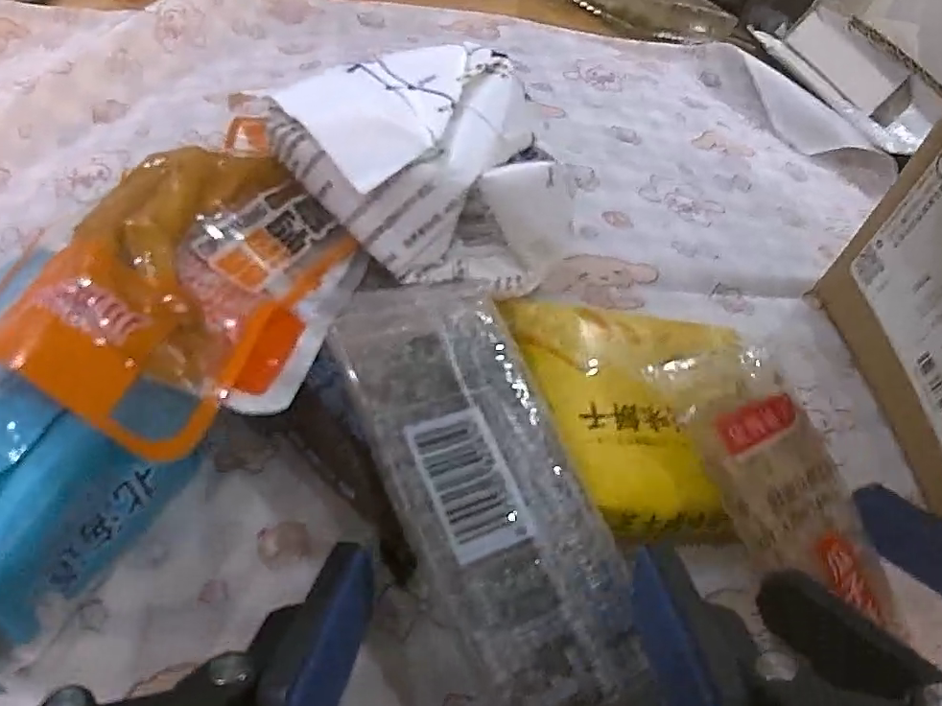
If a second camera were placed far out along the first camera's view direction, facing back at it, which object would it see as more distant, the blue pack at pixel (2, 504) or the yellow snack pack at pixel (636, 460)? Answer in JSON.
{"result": "the blue pack"}
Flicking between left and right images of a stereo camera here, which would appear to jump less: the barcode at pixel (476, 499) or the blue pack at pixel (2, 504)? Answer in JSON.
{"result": "the barcode"}
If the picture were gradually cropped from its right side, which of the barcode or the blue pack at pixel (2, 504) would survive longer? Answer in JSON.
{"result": "the blue pack"}
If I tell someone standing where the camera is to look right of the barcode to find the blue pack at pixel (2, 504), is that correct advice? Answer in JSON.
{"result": "no"}
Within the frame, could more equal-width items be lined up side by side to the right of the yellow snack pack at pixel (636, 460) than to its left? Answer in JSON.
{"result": "no"}
